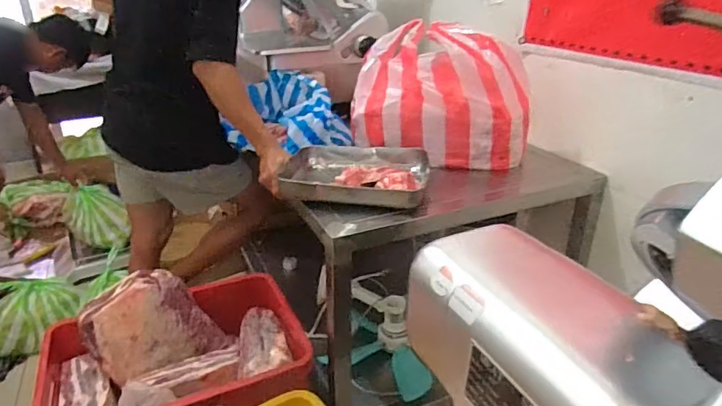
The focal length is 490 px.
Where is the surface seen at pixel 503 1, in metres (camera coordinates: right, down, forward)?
(0.381, -0.542, 1.314)

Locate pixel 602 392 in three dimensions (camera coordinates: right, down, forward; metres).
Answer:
(0.179, 0.140, 0.373)

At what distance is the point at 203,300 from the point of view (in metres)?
1.166

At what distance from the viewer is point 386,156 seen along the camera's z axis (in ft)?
3.724

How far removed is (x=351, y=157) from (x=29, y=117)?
66.92 inches

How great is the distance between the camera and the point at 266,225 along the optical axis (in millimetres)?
1769

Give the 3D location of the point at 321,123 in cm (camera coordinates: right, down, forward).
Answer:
(-10.0, -20.0, 121.7)

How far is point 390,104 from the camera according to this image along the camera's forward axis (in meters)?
1.130

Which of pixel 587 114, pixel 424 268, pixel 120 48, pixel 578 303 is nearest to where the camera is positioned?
pixel 578 303

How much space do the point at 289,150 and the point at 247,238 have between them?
0.712 m

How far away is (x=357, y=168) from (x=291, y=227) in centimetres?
75.7

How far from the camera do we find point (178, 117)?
137.7 cm

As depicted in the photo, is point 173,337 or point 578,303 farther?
point 173,337

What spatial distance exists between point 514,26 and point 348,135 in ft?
1.707

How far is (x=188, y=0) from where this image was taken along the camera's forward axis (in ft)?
3.911

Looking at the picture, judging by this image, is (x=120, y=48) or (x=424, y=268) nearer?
(x=424, y=268)

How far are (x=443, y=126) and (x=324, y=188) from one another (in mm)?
339

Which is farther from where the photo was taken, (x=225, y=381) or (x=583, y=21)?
(x=583, y=21)

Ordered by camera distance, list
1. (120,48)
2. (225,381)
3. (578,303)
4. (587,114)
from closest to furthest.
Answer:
(578,303)
(225,381)
(587,114)
(120,48)

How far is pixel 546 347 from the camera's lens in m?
0.418

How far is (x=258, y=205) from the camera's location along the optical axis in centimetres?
177.9

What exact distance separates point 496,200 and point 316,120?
1.579ft

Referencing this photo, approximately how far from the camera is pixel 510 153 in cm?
113.8
